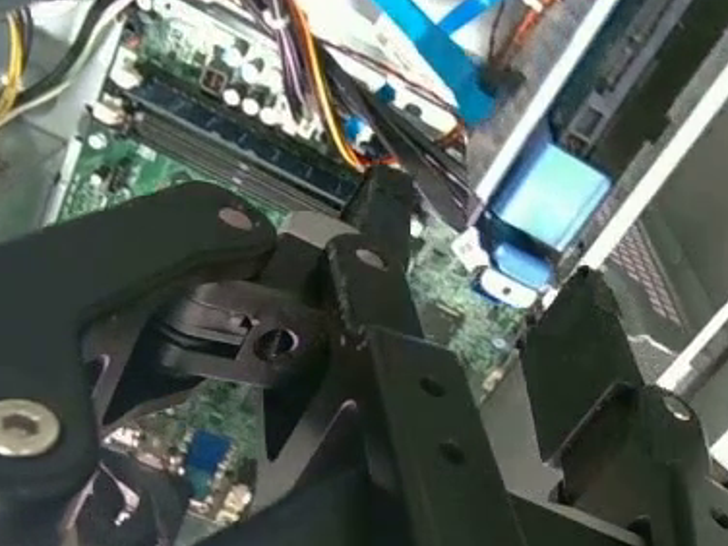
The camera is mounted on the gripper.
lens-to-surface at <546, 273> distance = 0.226 meters
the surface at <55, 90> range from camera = 0.365 meters
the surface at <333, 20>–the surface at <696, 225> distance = 0.186 meters
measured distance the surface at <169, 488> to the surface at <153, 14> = 0.241 meters
